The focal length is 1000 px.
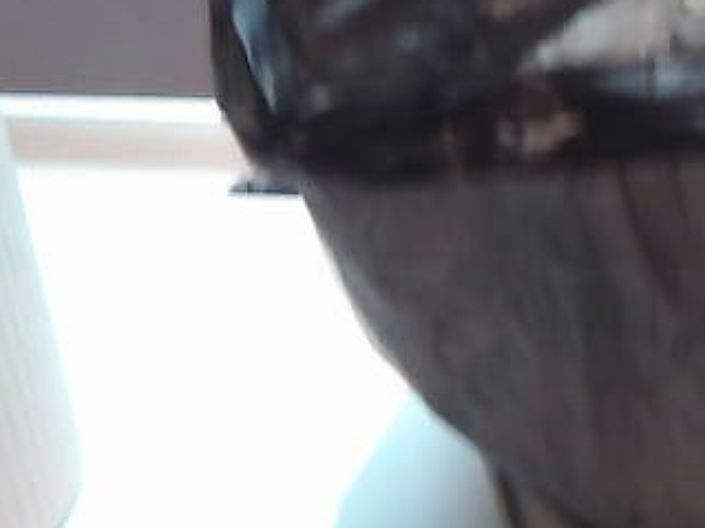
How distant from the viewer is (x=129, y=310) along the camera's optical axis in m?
0.61

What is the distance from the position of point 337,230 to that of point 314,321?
36.8cm

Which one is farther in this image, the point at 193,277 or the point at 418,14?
the point at 193,277

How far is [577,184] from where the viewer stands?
0.18 meters

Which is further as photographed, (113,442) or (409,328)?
(113,442)

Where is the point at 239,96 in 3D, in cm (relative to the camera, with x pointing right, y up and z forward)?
(-2.0, 3.1, 18.7)

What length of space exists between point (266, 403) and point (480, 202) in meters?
0.34

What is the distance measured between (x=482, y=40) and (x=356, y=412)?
27.2 cm

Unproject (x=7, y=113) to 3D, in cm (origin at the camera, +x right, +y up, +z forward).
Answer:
(-29.5, 13.0, 91.3)

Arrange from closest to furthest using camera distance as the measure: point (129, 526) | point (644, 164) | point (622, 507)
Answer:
point (644, 164)
point (622, 507)
point (129, 526)

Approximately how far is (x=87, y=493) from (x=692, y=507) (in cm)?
31.3

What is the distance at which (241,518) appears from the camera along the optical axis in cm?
43.6

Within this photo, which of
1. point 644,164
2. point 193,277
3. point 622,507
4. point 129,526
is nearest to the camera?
point 644,164

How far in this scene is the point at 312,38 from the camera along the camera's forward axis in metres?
0.22

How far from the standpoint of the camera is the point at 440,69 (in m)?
0.25

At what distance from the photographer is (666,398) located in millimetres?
208

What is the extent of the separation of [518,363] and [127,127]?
701mm

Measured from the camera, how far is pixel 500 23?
254mm

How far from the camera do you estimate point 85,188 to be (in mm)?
779

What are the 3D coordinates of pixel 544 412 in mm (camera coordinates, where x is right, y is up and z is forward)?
(44, -34, 229)

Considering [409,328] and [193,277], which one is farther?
[193,277]

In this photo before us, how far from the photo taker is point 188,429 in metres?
0.50

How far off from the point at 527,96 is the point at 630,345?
62mm
